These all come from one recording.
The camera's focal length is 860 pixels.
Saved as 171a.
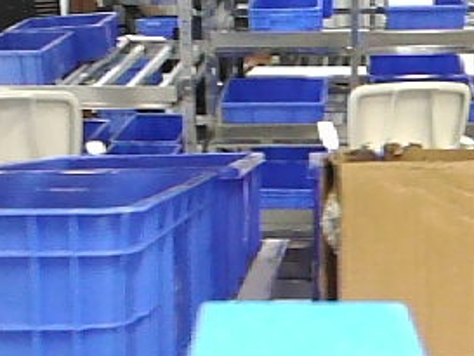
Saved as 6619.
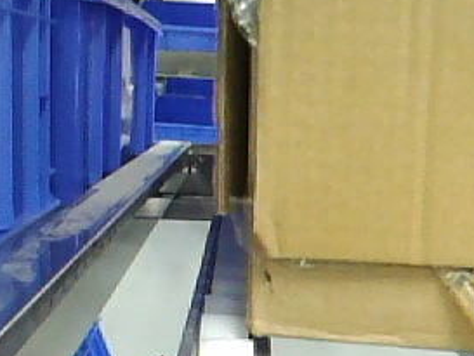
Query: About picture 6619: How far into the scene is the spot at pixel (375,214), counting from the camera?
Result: 325 millimeters.
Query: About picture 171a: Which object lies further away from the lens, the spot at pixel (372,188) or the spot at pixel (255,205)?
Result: The spot at pixel (255,205).
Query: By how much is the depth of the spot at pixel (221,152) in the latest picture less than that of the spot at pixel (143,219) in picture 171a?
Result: 199 millimeters.
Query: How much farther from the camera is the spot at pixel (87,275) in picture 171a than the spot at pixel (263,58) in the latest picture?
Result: 206 millimeters.
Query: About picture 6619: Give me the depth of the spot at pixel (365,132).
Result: 323 millimeters.
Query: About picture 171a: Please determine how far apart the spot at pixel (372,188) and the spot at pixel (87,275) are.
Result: 209 millimeters.
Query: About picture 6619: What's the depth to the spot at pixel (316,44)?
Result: 322 millimeters.
